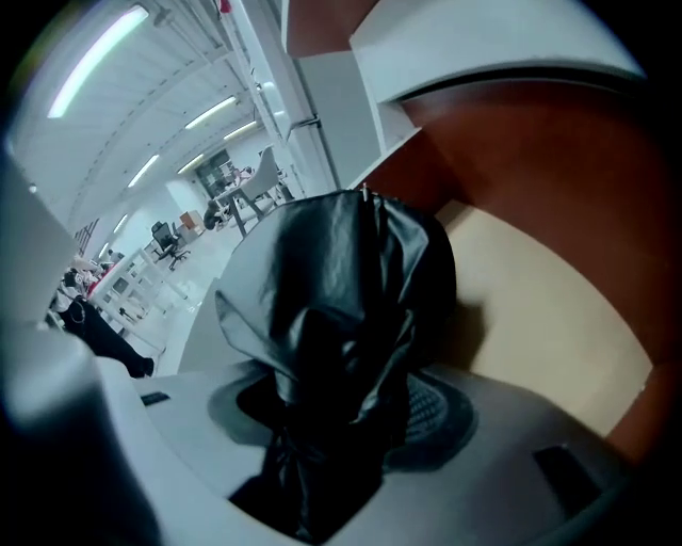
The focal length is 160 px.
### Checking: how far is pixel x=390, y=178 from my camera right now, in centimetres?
14.4

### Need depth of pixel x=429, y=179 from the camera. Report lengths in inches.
6.0

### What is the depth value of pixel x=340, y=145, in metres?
0.282

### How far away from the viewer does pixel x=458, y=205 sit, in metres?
0.163

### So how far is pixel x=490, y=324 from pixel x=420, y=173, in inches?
6.4

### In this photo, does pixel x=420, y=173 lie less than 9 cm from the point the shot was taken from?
No

